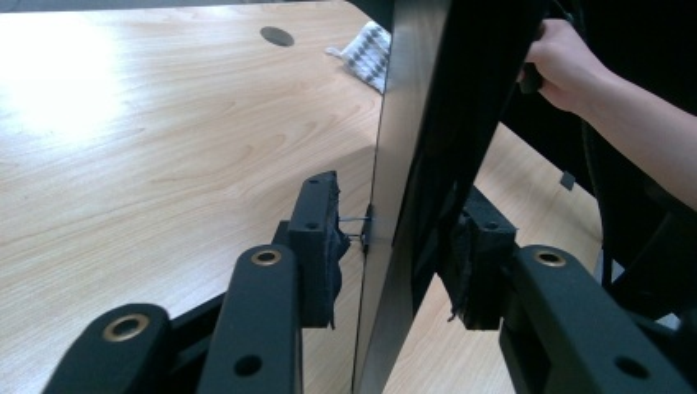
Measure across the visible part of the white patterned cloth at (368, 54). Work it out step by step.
Physical size ≈ 7.1 cm
Endpoints: (352, 73), (387, 33)
Size in the image = √((387 − 352)² + (73 − 33)²) = 53 px
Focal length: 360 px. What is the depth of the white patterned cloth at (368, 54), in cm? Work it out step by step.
Distance from the camera = focal length × physical size / size in the image = 360 × 7.1 / 53 = 48.2 cm
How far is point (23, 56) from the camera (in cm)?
31.9
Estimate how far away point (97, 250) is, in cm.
24.1
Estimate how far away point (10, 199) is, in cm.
24.0
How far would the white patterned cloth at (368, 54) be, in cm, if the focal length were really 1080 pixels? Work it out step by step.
Distance from the camera = focal length × physical size / size in the image = 1080 × 7.1 / 53 = 144.7 cm
